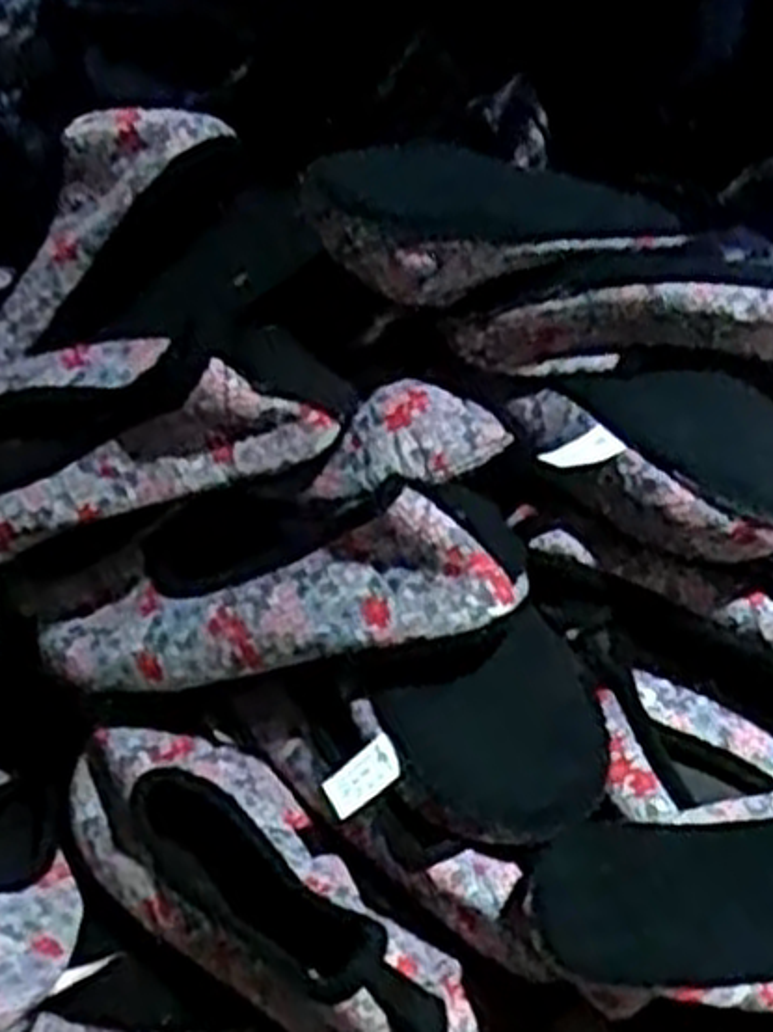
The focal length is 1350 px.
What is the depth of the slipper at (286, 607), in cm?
60.4
